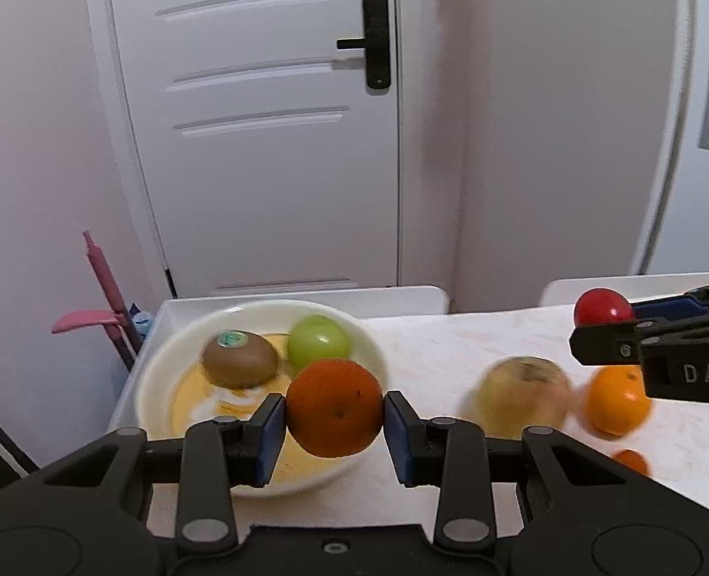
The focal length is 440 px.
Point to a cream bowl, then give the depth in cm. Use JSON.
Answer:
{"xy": [152, 366], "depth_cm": 32.8}

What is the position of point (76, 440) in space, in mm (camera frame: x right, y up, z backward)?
(-645, -351, -835)

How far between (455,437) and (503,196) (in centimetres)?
95.0

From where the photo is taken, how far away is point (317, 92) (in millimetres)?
1096

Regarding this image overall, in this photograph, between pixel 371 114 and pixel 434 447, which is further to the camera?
pixel 371 114

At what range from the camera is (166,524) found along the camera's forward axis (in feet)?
0.802

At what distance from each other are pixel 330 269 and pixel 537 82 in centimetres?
89.3

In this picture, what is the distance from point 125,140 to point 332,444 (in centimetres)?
125.7

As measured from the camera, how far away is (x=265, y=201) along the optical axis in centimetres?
126.7

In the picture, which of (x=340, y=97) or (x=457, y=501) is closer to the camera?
(x=457, y=501)

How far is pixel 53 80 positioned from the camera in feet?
2.528

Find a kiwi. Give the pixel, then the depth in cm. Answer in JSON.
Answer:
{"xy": [241, 360], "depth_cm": 33.4}

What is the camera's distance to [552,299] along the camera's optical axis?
16.69 inches

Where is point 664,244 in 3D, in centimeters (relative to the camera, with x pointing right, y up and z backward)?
(41.5, 6.1, -48.2)

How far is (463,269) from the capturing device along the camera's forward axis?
1.350 meters

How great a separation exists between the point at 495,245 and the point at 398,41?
58.4cm

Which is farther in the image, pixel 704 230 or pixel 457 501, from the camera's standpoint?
pixel 704 230

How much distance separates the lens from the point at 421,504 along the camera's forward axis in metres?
0.267

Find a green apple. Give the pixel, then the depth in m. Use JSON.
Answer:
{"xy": [318, 342], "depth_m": 0.333}

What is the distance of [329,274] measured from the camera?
142.8 cm
